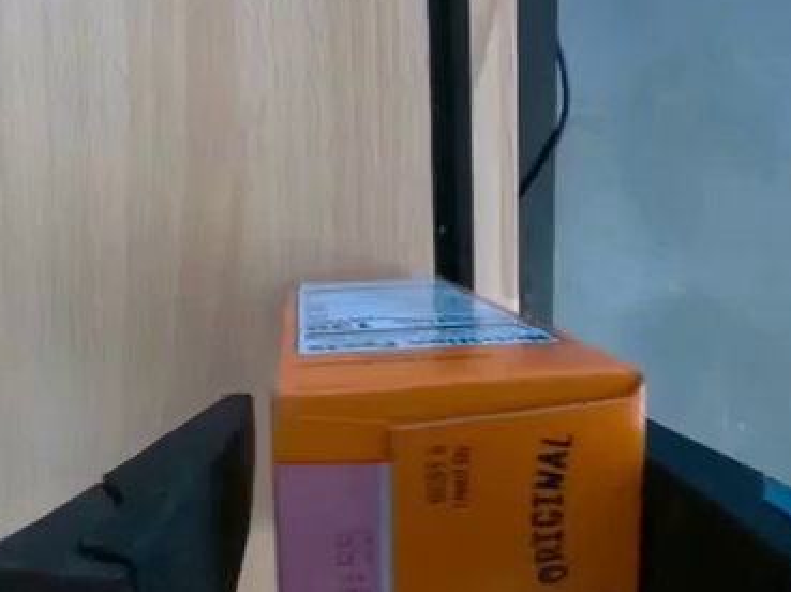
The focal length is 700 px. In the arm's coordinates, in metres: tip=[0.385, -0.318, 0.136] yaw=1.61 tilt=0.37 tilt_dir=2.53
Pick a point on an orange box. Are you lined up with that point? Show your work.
Orange box: pixel (455, 494)
Where the gripper would land: (423, 422)
Error right in the image ≈ -0.008 m, ignoring height (the point only appears right of the landing spot because of the viewpoint)
Error up in the image ≈ 0.000 m
Image right, in the arm's axes = (cos(yaw), sin(yaw)) = (cos(1.61), sin(1.61)) = (-0.039, 0.999)
Image up, in the arm's axes = (-sin(yaw), cos(yaw)) = (-0.999, -0.039)
Move = error right * image right + error up * image up = -0.008 * (-0.039, 0.999) + 0.000 * (-0.999, -0.039) = (0.000, -0.008) m
Goal = tip + move = (0.385, -0.318) + (0.000, -0.008) = (0.385, -0.326) m
Length of the move = sqrt(0.000^2 + (-0.008)^2) = 0.008 m
Lined up (within 0.02 m)? 0.008 < 0.02, so yes
